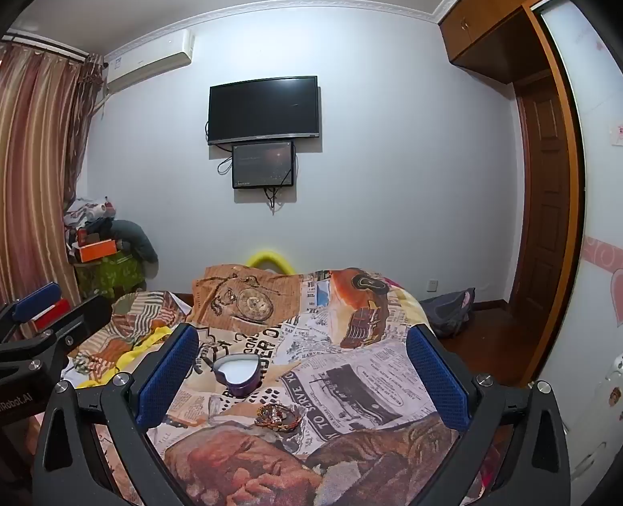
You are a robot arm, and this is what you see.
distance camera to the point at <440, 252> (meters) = 1.6
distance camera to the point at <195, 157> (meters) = 1.5
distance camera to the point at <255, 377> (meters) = 0.4
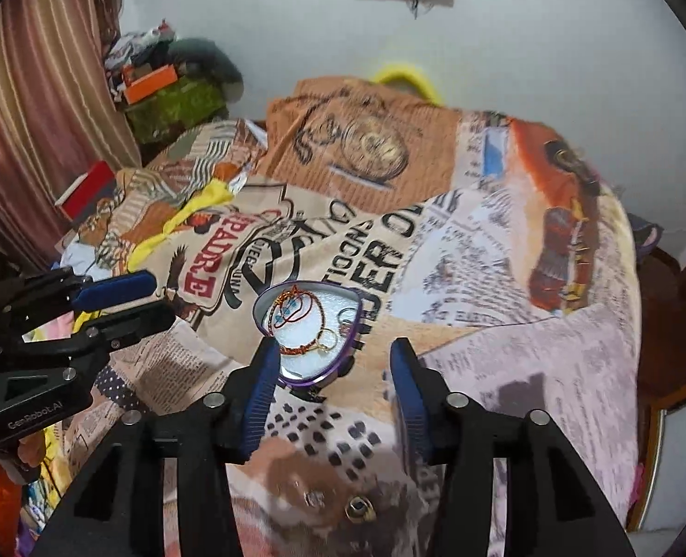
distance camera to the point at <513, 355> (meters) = 0.2
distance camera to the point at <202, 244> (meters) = 0.3
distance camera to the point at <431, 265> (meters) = 0.3
